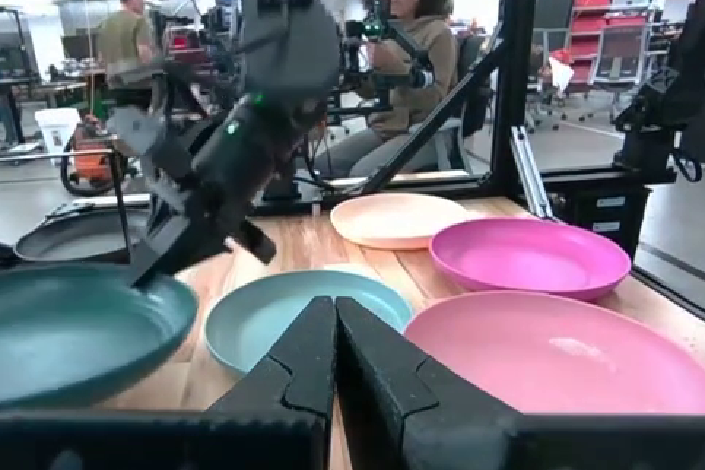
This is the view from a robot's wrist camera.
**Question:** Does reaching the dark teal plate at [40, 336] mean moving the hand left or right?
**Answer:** left

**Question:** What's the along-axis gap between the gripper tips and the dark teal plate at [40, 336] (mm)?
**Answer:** 189mm

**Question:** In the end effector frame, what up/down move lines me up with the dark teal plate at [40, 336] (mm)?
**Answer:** 124mm down

